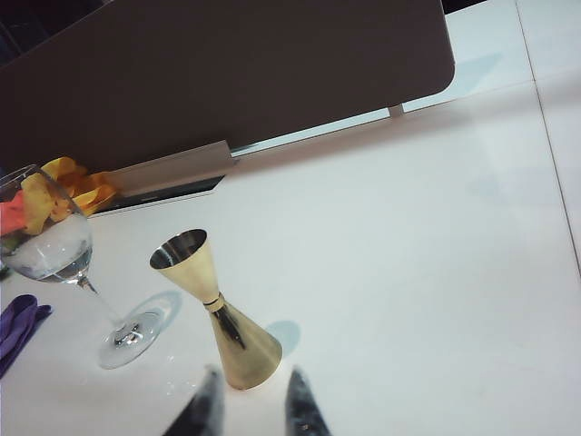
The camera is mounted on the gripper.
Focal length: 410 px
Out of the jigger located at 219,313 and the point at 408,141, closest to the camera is the jigger located at 219,313.
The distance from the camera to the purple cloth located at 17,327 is 542 mm.
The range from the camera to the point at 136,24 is 726 mm.
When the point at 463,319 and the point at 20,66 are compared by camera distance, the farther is the point at 20,66.
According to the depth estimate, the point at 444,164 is 510 mm from the camera.
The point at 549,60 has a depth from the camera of 664 mm.
